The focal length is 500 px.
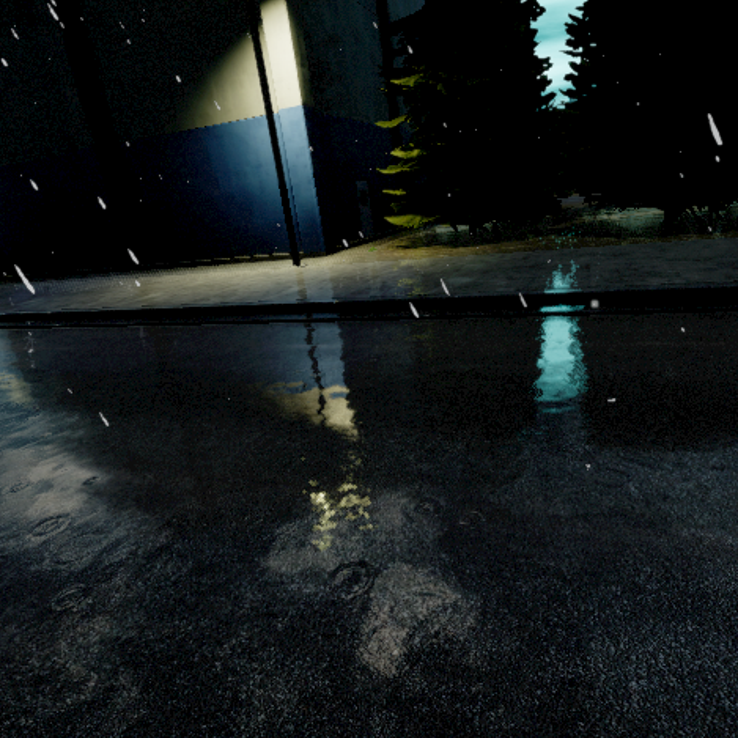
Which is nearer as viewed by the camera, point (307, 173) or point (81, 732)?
point (81, 732)

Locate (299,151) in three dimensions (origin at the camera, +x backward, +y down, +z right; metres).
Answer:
(-18.46, -7.85, -2.42)

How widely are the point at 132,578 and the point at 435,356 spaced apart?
4.36 metres

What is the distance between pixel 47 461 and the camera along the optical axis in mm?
5196

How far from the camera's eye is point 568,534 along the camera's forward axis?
3.02m

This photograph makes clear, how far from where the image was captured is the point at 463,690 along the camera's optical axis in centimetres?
220

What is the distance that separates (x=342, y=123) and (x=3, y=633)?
72.7 ft

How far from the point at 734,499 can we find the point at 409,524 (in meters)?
2.10

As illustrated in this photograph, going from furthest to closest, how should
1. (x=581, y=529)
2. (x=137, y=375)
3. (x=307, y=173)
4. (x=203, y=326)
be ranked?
1. (x=307, y=173)
2. (x=203, y=326)
3. (x=137, y=375)
4. (x=581, y=529)

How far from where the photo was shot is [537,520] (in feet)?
10.5

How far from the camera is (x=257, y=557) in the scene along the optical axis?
10.8ft

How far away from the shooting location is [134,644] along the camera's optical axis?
9.10ft

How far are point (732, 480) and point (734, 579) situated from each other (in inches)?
39.6

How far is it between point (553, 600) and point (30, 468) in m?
4.92

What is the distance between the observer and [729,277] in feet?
24.5

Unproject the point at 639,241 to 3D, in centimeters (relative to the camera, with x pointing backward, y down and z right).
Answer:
(-1315, -346, 738)

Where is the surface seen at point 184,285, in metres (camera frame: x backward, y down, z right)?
(-14.94, -2.40, -5.22)

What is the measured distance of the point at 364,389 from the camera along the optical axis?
585 cm

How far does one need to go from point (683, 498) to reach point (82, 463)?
515 centimetres

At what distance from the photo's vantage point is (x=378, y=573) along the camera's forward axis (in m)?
2.97

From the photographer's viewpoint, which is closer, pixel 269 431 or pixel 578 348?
pixel 269 431

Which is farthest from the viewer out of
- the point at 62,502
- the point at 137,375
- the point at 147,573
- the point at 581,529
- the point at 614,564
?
the point at 137,375

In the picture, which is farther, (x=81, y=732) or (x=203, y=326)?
(x=203, y=326)
